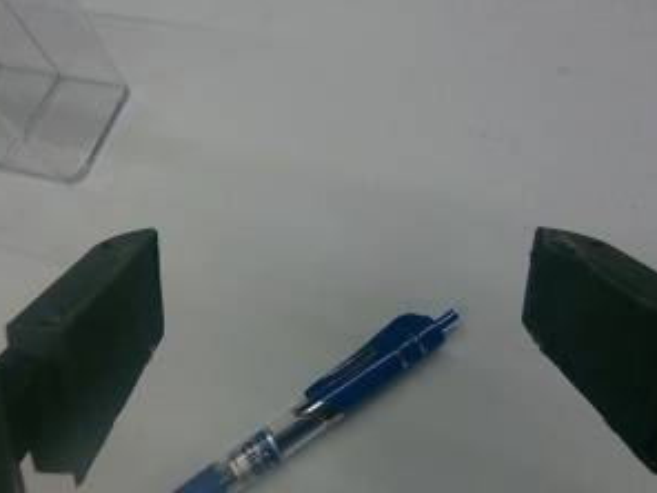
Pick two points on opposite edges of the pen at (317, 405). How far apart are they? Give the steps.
True span ≈ 1.3 cm
Edges: (307, 392), (333, 425)
Apparent span = √((333 − 307)² + (425 − 392)²) = 42 px
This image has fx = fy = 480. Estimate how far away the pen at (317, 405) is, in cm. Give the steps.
Distance = focal length × true span ÷ apparent span = 480 × 1.3 ÷ 42 = 14.9 cm
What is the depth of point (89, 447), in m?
0.071
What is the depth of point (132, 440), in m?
0.166
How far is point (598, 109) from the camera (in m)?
0.203
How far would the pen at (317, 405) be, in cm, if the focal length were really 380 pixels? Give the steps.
Distance = focal length × true span ÷ apparent span = 380 × 1.3 ÷ 42 = 11.8 cm
